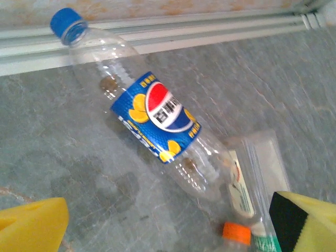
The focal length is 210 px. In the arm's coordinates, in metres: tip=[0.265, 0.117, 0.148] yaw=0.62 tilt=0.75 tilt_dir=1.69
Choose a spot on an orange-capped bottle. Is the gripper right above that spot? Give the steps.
Orange-capped bottle: at (236, 232)
Where the gripper would land: (117, 182)
Gap right in the image ≈ 0.129 m
Gap up in the image ≈ -0.057 m
Image right, in the arm's axes = (cos(yaw), sin(yaw)) = (cos(0.62), sin(0.62)) = (0.814, 0.581)
Image up, in the arm's axes = (-sin(yaw), cos(yaw)) = (-0.581, 0.814)
Move = gap right × image right + gap up × image up = 0.129 × (0.814, 0.581) + (-0.057) × (-0.581, 0.814) = (0.138, 0.029) m
New position = tip + move = (0.265, 0.117) + (0.138, 0.029) = (0.403, 0.146) m
Distance to move = √(0.138² + 0.029²) = 0.141 m
Lined up (within 0.02 m)? 0.141 ≥ 0.02, so no
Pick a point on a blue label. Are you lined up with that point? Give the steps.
Blue label: at (156, 117)
Where the gripper would land: (117, 182)
Gap right in the image ≈ 0.024 m
Gap up in the image ≈ 0.061 m
Image right, in the arm's axes = (cos(yaw), sin(yaw)) = (cos(0.62), sin(0.62)) = (0.814, 0.581)
Image up, in the arm's axes = (-sin(yaw), cos(yaw)) = (-0.581, 0.814)
Move = gap right × image right + gap up × image up = 0.024 × (0.814, 0.581) + 0.061 × (-0.581, 0.814) = (-0.016, 0.064) m
New position = tip + move = (0.265, 0.117) + (-0.016, 0.064) = (0.249, 0.181) m
Distance to move = √((-0.016)² + 0.064²) = 0.066 m
Lined up (within 0.02 m)? 0.066 ≥ 0.02, so no
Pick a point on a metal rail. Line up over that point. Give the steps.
Metal rail: at (173, 32)
Where the gripper would land: (117, 182)
Gap right in the image ≈ 0.076 m
Gap up in the image ≈ 0.208 m
Image right, in the arm's axes = (cos(yaw), sin(yaw)) = (cos(0.62), sin(0.62)) = (0.814, 0.581)
Image up, in the arm's axes = (-sin(yaw), cos(yaw)) = (-0.581, 0.814)
Move = gap right × image right + gap up × image up = 0.076 × (0.814, 0.581) + 0.208 × (-0.581, 0.814) = (-0.059, 0.213) m
New position = tip + move = (0.265, 0.117) + (-0.059, 0.213) = (0.206, 0.330) m
Distance to move = √((-0.059)² + 0.213²) = 0.221 m
Lined up to begin with (within 0.02 m)? 0.221 ≥ 0.02, so no
